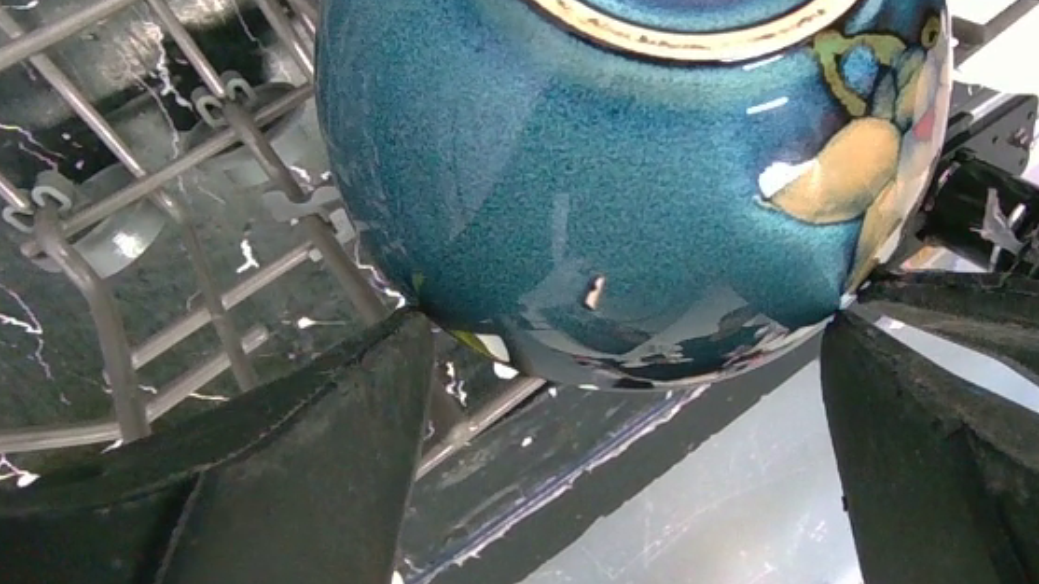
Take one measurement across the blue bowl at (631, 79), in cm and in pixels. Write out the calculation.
Real span ≈ 9.6 cm
Edge pixels: (319, 75), (948, 75)
Span in the image = 948 - 319 = 629 px
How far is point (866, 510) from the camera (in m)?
0.12
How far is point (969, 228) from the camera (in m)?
0.50
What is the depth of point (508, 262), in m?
0.11
